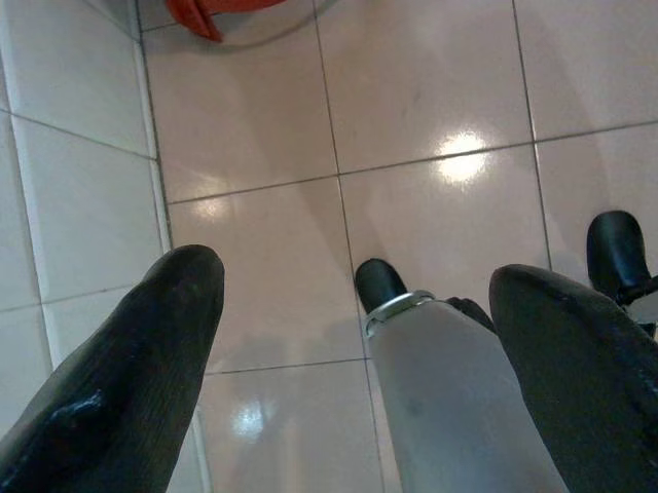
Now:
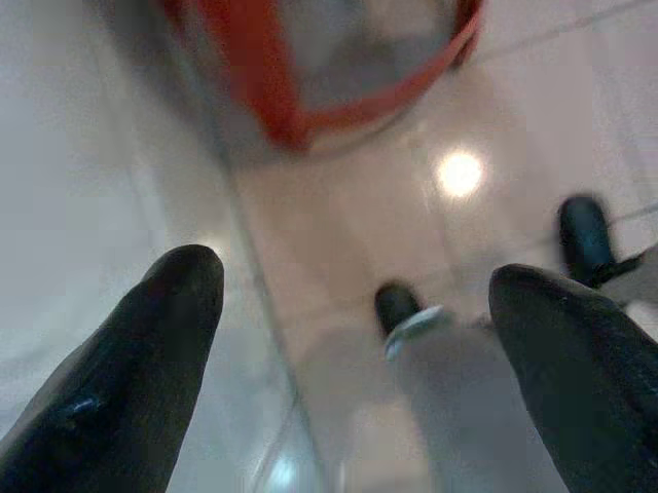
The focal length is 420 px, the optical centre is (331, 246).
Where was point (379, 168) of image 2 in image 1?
[282, 66]
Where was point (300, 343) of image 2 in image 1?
[189, 225]
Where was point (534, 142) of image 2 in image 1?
[430, 55]
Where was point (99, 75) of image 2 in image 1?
out of view
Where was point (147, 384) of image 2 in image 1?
on the gripper
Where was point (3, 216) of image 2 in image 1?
out of view
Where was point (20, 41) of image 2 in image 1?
out of view
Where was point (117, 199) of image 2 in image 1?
out of view
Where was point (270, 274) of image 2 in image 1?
[170, 156]
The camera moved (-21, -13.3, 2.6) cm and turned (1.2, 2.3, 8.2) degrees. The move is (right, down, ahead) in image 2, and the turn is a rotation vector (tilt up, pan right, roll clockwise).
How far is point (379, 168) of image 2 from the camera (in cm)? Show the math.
Match in image 1: (282, 66)
Lens distortion: small
Corrected for the turn = (282, 66) rotated by (-1.2, -2.3, -8.2) degrees = (241, 85)
Disparity in x = 241 - 379 = -138 px
Pixels from centre = 241 - 331 = -90 px
Depth = (focal length × move right - pixels from centre × move ahead) / disparity = (420 × (-21) - (-90) × 2.6) / (-138) = (-8820 - (-234)) / (-138) = -8586 / (-138) = 62.2 cm
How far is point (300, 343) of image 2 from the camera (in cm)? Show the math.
Match in image 1: (189, 225)
Lens distortion: small
Corrected for the turn = (189, 225) rotated by (-1.2, -2.3, -8.2) degrees = (169, 256)
Disparity in x = 169 - 300 = -131 px
Pixels from centre = 169 - 331 = -162 px
Depth = (focal length × move right - pixels from centre × move ahead) / disparity = (420 × (-21) - (-162) × 2.6) / (-131) = (-8820 - (-421.2)) / (-131) = -8398.8 / (-131) = 64.1 cm
